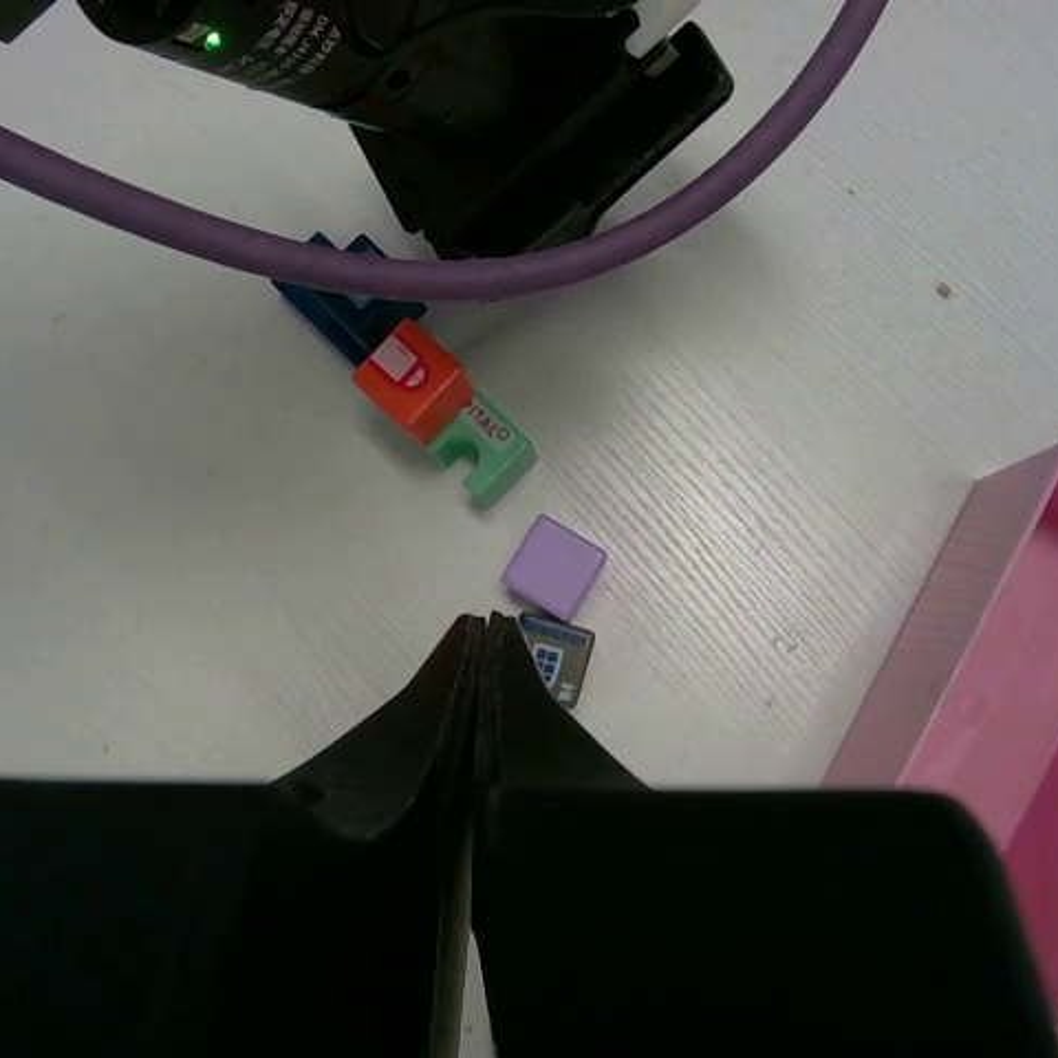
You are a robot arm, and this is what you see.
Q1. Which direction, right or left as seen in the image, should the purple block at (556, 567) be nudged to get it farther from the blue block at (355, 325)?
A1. Right.

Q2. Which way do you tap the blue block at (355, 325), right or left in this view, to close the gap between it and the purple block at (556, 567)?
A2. Right.

